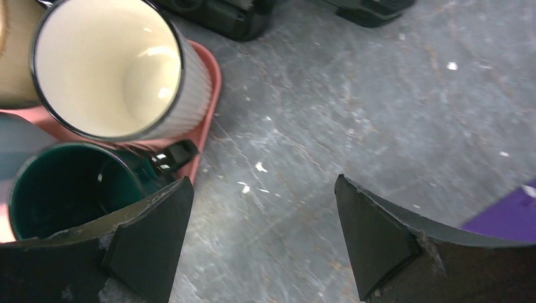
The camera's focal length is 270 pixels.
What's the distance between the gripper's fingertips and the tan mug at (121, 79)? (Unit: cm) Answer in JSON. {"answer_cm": 17.9}
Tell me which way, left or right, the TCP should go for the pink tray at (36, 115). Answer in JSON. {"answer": "left"}
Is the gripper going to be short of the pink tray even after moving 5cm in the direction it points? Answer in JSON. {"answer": true}
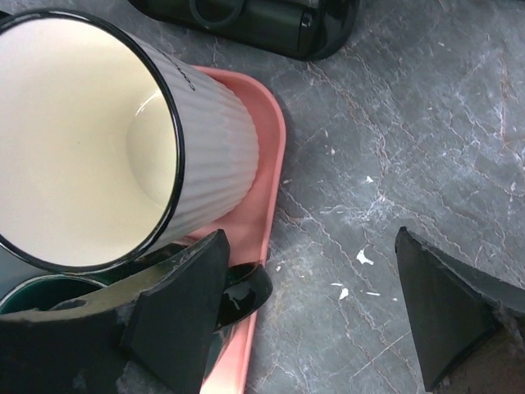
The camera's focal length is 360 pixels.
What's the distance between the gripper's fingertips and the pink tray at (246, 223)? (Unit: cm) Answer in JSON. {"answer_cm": 7.4}
